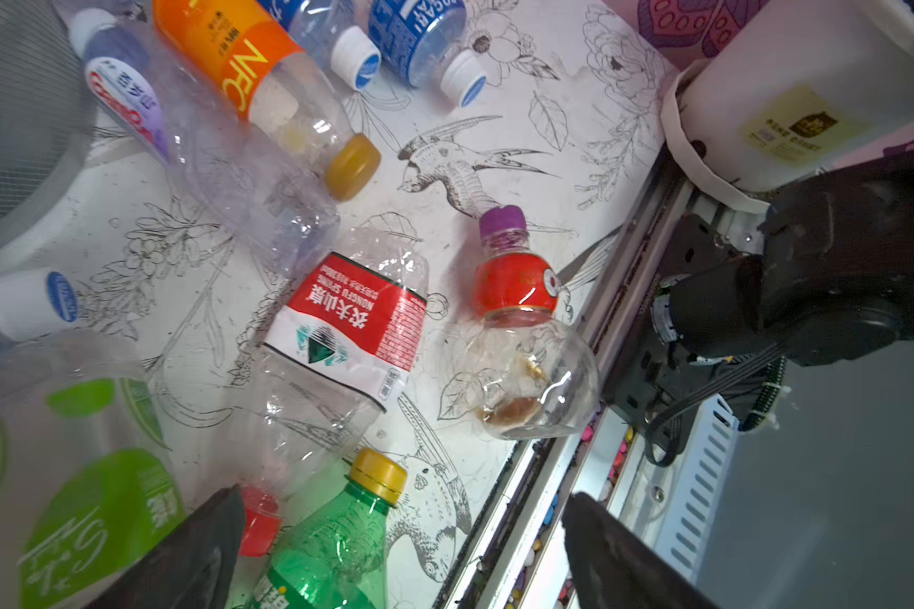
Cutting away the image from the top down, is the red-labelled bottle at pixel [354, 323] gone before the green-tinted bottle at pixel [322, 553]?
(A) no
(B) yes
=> B
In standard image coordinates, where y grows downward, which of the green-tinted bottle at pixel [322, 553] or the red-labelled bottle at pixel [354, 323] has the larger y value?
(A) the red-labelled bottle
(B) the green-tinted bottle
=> B
